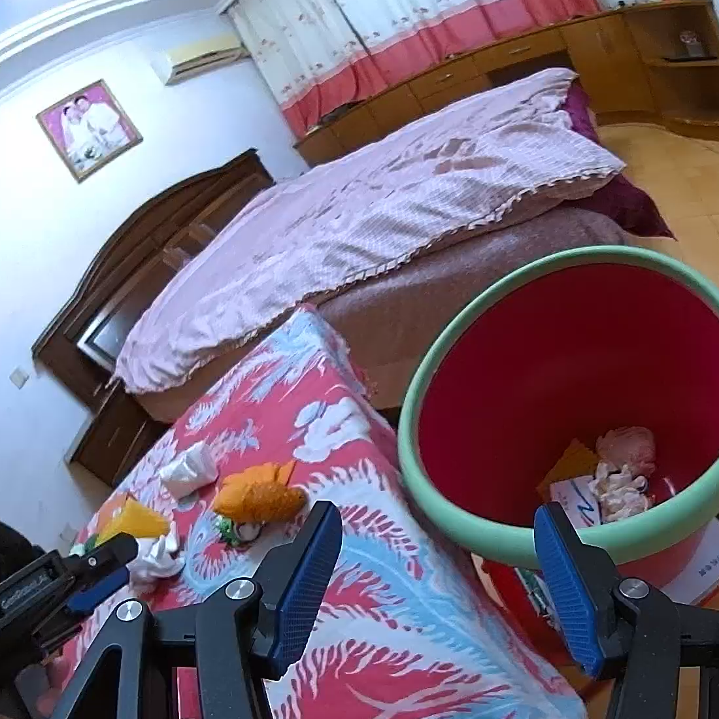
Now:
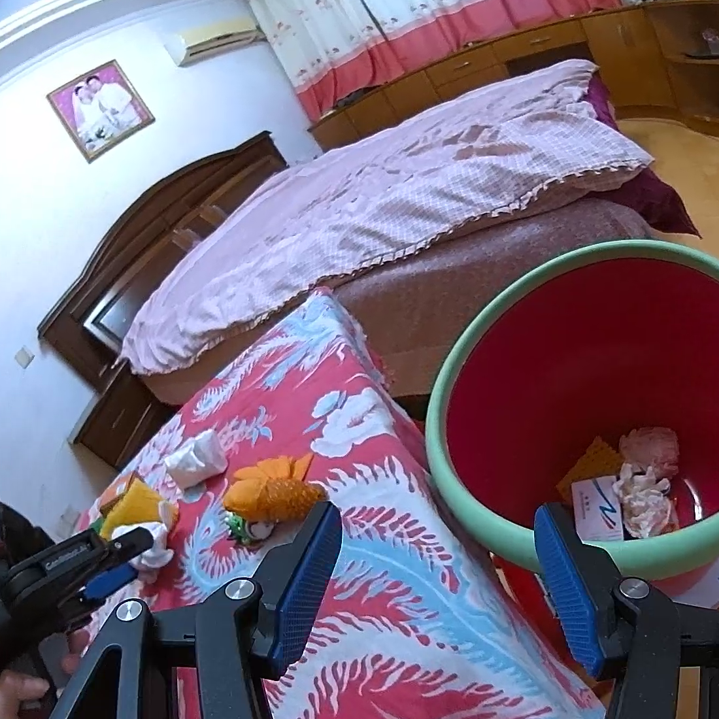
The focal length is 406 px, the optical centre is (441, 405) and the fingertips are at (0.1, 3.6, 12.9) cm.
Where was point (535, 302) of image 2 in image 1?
[507, 310]
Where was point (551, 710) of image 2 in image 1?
[509, 688]
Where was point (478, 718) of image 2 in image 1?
[441, 695]
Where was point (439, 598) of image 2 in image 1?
[405, 585]
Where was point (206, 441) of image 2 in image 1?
[197, 452]
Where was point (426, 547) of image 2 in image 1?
[394, 539]
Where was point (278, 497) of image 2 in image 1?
[262, 499]
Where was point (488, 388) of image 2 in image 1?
[461, 394]
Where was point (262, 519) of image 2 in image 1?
[249, 521]
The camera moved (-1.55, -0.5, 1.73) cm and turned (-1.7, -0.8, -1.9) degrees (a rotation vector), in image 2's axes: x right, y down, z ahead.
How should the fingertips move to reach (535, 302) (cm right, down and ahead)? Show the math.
In image 1: (507, 310)
Lens distortion: too large to triangulate
Depth: about 31.1 cm
Right of the camera: about 7.5 cm
Down from the camera: about -8.2 cm
Offset = (right, down, depth) - fingertips = (7.5, -8.2, 31.1) - (0.1, 3.6, 12.9) = (7.4, -11.8, 18.2) cm
Between the fingers? no
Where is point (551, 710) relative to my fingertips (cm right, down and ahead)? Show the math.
In image 1: (509, 688)
Lens distortion: too large to triangulate
Depth: about 11.4 cm
Right of the camera: about 4.0 cm
Down from the camera: about 11.3 cm
Offset = (right, down, depth) - fingertips = (4.0, 11.3, 11.4) - (0.1, 3.6, 12.9) = (3.9, 7.7, -1.5) cm
Between the fingers? no
